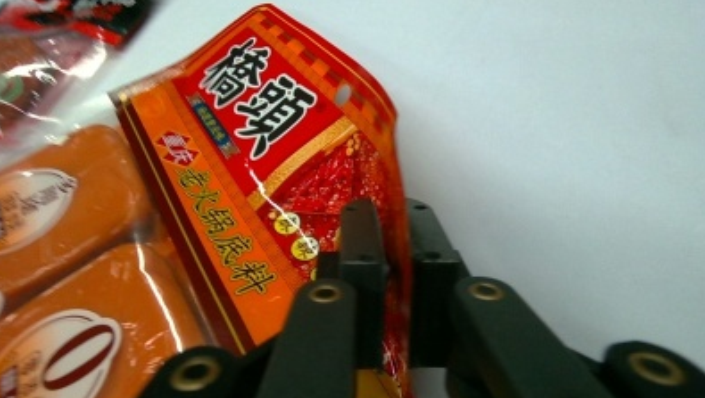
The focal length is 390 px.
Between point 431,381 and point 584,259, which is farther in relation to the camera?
point 584,259

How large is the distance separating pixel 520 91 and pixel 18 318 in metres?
0.177

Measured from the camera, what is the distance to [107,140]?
5.74 inches

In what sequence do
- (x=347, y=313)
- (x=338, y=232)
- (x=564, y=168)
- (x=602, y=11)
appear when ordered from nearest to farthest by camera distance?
(x=347, y=313)
(x=338, y=232)
(x=564, y=168)
(x=602, y=11)

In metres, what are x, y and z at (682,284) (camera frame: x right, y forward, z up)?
(0.084, 0.098, -0.022)

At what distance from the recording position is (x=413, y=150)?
0.456 feet

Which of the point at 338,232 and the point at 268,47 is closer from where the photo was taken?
the point at 338,232

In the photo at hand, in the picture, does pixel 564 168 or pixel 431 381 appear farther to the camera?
pixel 564 168

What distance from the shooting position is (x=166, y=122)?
0.504 feet

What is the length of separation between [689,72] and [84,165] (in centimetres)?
21.6

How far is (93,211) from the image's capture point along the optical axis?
12.7 centimetres

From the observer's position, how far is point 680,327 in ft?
0.304

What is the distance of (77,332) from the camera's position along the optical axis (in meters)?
0.105

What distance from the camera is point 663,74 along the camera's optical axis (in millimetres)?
136

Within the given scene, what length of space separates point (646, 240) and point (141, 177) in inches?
6.23

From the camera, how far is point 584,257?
10.6 cm

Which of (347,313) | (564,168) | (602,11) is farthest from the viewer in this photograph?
(602,11)

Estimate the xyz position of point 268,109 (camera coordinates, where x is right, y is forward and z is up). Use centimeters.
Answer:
(-3.2, 14.7, 3.4)

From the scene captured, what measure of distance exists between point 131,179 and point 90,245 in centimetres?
2.6

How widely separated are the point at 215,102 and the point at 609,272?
0.490 feet

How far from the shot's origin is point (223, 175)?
13.8 cm

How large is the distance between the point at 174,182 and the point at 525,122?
12.5cm

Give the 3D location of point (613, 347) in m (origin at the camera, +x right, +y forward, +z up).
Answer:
(0.038, 0.056, -0.022)
